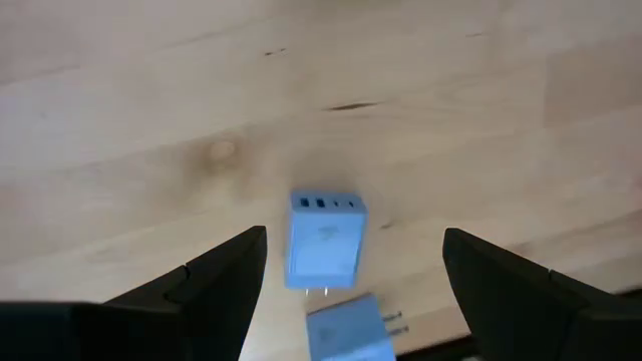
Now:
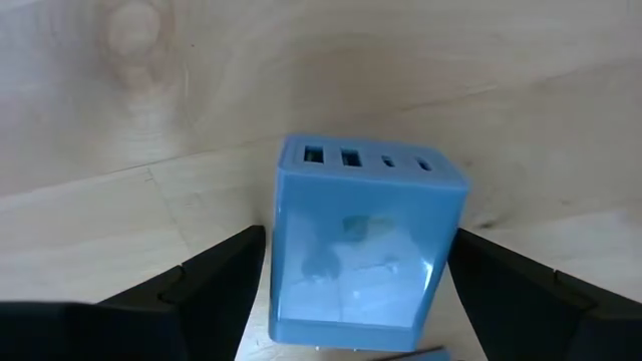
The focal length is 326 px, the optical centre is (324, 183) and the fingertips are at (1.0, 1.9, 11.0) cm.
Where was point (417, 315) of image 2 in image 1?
[353, 268]
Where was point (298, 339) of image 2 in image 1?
[298, 284]
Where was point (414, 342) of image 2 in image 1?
[352, 281]
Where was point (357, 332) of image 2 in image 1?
[326, 278]
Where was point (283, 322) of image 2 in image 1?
[291, 272]
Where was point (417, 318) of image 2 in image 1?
[352, 269]
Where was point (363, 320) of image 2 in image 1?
[329, 272]
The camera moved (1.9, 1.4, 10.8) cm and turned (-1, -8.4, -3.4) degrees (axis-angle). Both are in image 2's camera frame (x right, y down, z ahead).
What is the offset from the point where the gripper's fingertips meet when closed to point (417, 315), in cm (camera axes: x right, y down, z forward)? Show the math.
In image 1: (353, 268)
Lens distortion: small
With the camera's turn undone = (353, 268) rotated by (1, 8.4, 3.4) degrees = (397, 267)
Disparity in y = 267 - 315 = -48 px
Pixels from centre = 267 - 183 = 84 px
Depth = (focal length * move down - pixels from centre * move ahead) / disparity = (326 * 1.4 - 84 * 10.8) / (-48) = (456.4 - 907.2) / (-48) = -450.8 / (-48) = 9.4 cm
Right of the camera = (x - centre x) * depth / focal length = (417 - 324) * 9.4 / 326 = 2.7 cm
Down from the camera = (y - centre y) * depth / focal length = (315 - 183) * 9.4 / 326 = 3.8 cm
From the fingertips = (right, down, depth) - fingertips = (2.7, 3.8, 9.4) - (1.0, 1.9, 11.0) = (1.7, 1.9, -1.6) cm
Between the fingers? maybe
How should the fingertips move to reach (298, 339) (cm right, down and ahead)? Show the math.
In image 1: (298, 284)
Lens distortion: small
With the camera's turn undone = (298, 284) rotated by (1, 8.4, 3.4) degrees = (340, 277)
Disparity in y = 277 - 339 = -62 px
Pixels from centre = 277 - 183 = 94 px
Depth = (focal length * move down - pixels from centre * move ahead) / disparity = (326 * 1.4 - 94 * 10.8) / (-62) = (456.4 - 1015.2) / (-62) = -558.8 / (-62) = 9.0 cm
Right of the camera = (x - centre x) * depth / focal length = (298 - 324) * 9.0 / 326 = -0.7 cm
Down from the camera = (y - centre y) * depth / focal length = (339 - 183) * 9.0 / 326 = 4.3 cm
From the fingertips = (right, down, depth) - fingertips = (-0.7, 4.3, 9.0) - (1.0, 1.9, 11.0) = (-1.7, 2.4, -2.0) cm
Between the fingers? maybe
